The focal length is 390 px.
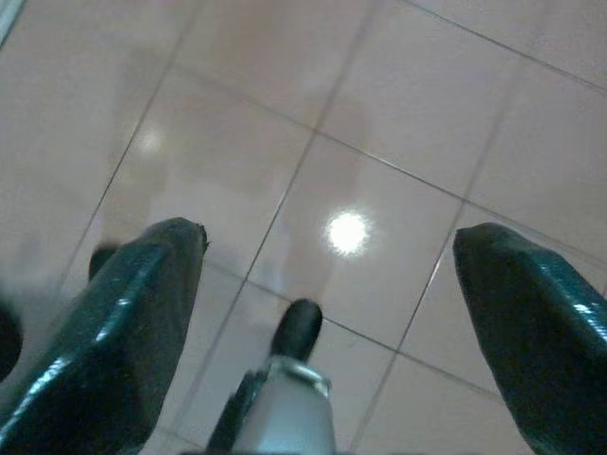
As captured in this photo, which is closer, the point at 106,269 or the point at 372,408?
the point at 106,269

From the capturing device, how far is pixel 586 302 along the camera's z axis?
61 mm

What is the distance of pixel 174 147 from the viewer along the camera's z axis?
24.69 inches

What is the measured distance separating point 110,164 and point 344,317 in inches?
17.97

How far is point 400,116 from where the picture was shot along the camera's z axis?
0.64m

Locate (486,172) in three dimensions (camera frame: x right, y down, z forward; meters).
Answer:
(0.302, -0.087, 0.636)

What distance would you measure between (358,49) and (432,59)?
12.4cm

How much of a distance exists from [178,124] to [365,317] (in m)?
0.44

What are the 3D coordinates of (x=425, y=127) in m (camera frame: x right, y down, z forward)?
(0.201, -0.162, 0.637)

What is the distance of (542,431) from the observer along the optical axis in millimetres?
68

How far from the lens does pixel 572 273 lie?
0.07 m

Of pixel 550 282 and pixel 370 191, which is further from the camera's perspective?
pixel 370 191

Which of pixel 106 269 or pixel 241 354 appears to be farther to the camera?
pixel 241 354

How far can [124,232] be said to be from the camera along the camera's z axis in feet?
2.02

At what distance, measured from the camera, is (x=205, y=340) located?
2.017 feet

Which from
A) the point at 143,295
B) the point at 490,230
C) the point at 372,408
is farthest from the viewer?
the point at 372,408

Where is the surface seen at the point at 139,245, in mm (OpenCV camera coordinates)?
(-32, 4, 73)

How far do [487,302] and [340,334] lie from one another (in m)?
0.56

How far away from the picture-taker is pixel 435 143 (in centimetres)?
63.7

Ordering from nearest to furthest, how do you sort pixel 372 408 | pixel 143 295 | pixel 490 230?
pixel 143 295
pixel 490 230
pixel 372 408

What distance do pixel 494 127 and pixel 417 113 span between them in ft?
0.43

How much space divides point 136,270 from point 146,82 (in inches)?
25.89

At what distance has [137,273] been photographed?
6.6 centimetres
